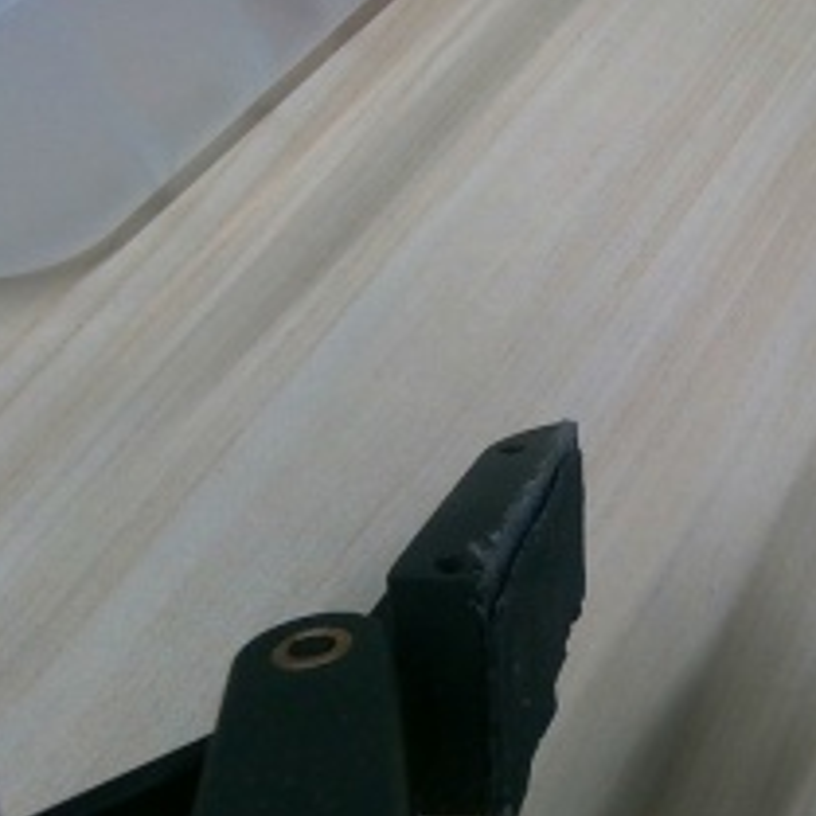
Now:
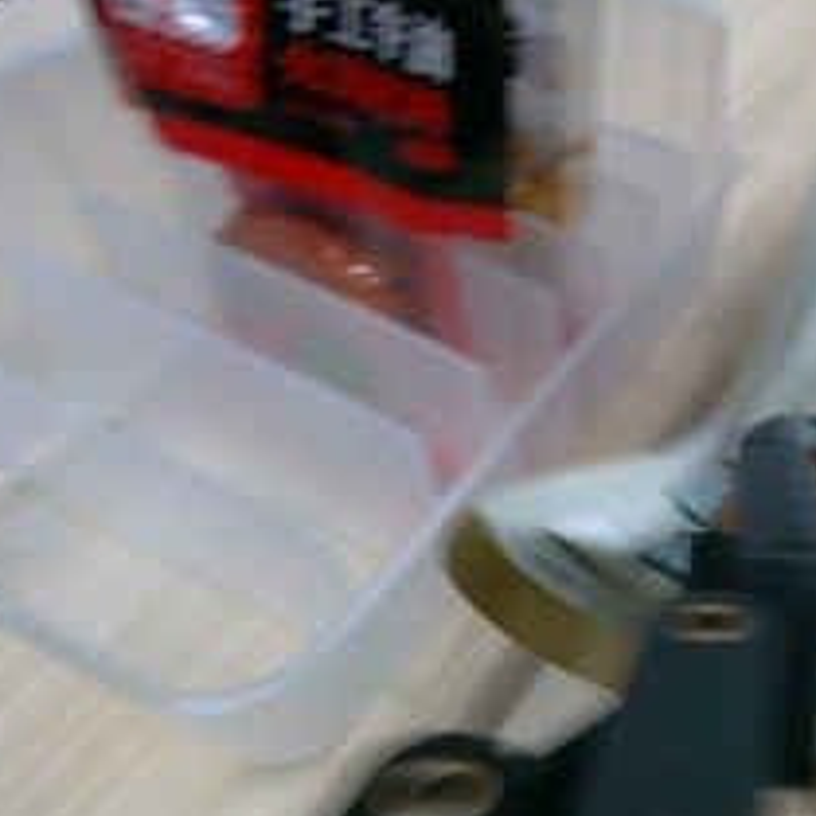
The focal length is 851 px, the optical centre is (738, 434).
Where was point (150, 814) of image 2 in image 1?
out of view
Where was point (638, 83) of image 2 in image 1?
out of view
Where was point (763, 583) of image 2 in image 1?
on the gripper
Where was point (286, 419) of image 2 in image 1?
out of view
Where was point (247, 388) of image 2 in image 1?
out of view
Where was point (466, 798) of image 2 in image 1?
on the gripper
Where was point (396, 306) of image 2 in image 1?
out of view
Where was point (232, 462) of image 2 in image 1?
out of view
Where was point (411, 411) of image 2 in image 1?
out of view
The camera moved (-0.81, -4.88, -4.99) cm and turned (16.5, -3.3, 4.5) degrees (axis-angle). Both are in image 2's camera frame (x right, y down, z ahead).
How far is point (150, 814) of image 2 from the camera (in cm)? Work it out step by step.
In image 1: out of view, so can't triangulate
Depth by eye: about 18.1 cm
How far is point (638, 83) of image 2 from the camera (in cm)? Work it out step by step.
In image 1: out of view, so can't triangulate
Depth by eye: about 28.4 cm
